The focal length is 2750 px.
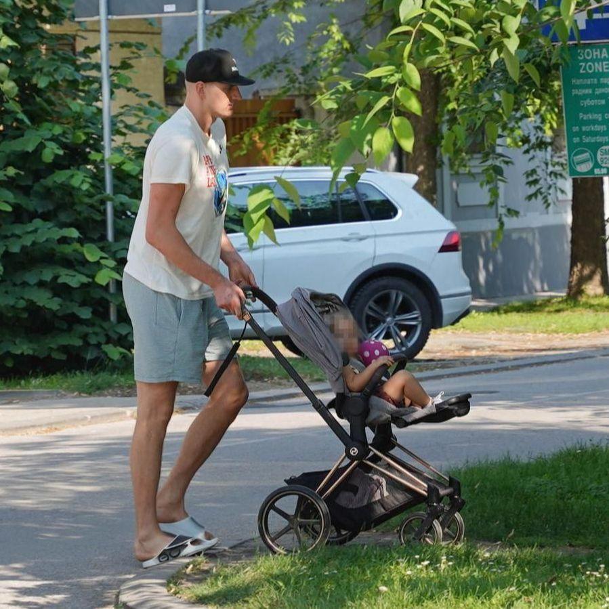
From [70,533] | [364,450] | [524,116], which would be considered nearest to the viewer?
[364,450]

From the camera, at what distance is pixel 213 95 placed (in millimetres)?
11393

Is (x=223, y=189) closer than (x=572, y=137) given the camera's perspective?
Yes

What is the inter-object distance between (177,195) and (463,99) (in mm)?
3167

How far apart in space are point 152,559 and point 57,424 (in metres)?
8.81

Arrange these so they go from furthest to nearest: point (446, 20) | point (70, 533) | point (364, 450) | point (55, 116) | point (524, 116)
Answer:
point (524, 116), point (55, 116), point (70, 533), point (364, 450), point (446, 20)

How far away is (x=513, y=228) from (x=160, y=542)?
3873 centimetres

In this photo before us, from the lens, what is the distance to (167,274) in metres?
11.3

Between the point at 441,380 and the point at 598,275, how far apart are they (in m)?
16.1

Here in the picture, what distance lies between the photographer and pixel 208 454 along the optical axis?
11.8 m

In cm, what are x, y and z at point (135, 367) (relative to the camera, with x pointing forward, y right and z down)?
(1148, -70, 26)

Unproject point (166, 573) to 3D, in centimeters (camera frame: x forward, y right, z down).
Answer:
(1079, -54, 106)

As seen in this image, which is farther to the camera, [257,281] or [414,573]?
[257,281]

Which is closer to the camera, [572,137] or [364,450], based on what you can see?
[364,450]

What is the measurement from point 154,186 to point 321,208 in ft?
53.6

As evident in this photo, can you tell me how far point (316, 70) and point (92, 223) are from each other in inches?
728

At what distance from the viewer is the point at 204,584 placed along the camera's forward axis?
33.4ft

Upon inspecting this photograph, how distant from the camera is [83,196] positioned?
23877 mm

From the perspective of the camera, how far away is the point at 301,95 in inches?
1649

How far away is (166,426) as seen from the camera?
11498 mm

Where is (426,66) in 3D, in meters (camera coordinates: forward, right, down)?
(9.79, 0.43, -0.85)

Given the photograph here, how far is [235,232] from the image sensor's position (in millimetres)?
25721

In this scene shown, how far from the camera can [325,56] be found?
130 feet
